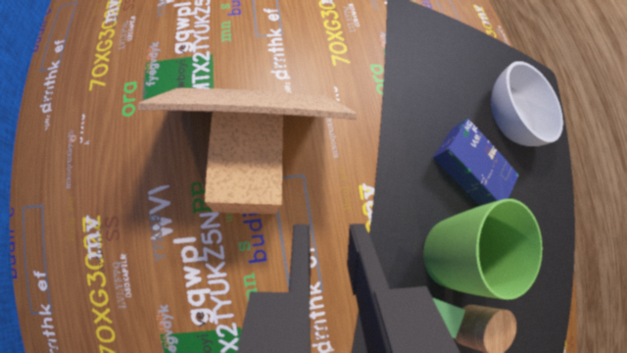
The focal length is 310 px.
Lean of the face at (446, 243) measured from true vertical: 4 degrees
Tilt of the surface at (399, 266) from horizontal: 0 degrees
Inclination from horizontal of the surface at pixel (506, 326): 0 degrees
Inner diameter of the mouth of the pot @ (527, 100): 11.7 cm
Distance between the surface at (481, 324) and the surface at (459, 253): 9.6 cm
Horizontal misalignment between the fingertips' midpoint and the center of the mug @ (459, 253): 19.1 cm
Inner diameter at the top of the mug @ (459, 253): 8.8 cm
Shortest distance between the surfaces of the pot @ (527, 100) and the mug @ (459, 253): 11.9 cm
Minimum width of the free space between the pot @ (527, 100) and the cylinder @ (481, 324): 22.4 cm
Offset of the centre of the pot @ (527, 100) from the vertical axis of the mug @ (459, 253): 24.5 cm
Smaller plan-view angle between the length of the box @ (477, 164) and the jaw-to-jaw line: 41 degrees
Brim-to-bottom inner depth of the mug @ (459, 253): 9.3 cm
